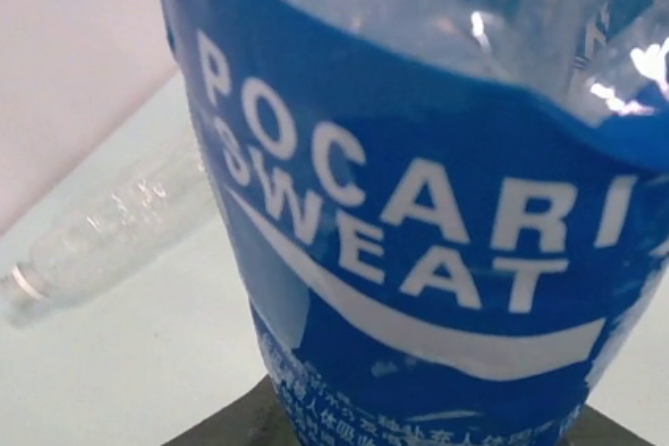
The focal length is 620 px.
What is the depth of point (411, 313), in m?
0.061
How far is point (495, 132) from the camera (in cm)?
5.0
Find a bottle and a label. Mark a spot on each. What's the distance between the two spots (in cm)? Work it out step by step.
Bottle: pixel (119, 228), depth ≈ 48.4 cm
Label: pixel (453, 249), depth ≈ 5.6 cm
Offset across the image ≈ 24.4 cm
Depth offset = 48.4 - 5.6 = 42.8 cm
Total distance = √(offset across the image² + depth offset²) = √(24.4² + 42.8²) = 49.3 cm
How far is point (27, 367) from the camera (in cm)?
46.4
